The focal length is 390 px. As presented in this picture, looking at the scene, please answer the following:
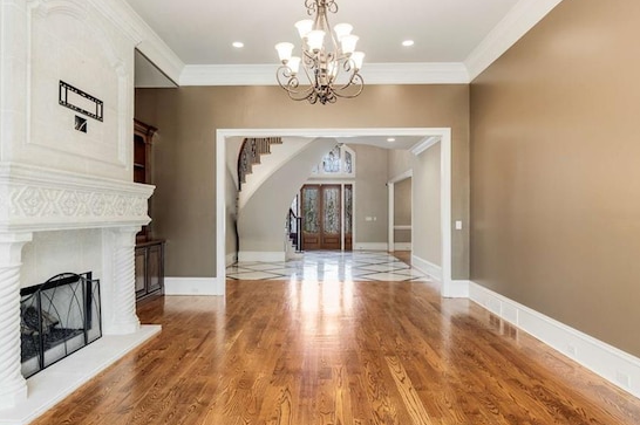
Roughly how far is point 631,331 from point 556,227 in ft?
3.49

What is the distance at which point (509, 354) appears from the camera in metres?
3.32

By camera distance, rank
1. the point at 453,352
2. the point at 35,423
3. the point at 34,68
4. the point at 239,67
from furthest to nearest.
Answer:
the point at 239,67, the point at 453,352, the point at 34,68, the point at 35,423

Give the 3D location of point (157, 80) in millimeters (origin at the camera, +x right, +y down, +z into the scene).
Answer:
(-2232, -1815, 5298)

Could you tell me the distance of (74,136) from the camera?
3.04m

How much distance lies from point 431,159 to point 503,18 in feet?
11.8

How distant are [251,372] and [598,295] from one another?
2627 mm

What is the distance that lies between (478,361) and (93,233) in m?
3.56

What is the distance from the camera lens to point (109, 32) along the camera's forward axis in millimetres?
3632

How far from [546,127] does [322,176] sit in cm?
1032

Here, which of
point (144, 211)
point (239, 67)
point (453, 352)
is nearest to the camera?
point (453, 352)

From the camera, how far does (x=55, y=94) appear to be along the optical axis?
9.24ft

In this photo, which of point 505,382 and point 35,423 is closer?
point 35,423

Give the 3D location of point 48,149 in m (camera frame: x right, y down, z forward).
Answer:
(-1.92, -0.45, 2.70)

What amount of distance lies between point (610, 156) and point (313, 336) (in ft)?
9.19

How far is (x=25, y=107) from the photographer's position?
2.49 metres

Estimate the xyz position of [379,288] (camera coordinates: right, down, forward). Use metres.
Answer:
(0.94, 1.22, 6.22)

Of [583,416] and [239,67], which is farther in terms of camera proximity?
[239,67]

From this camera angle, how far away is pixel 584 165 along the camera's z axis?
3082mm

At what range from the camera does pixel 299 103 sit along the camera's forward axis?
18.4ft

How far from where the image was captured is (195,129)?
5607 mm

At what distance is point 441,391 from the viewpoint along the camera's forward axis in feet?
8.54

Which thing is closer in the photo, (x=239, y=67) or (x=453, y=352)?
(x=453, y=352)
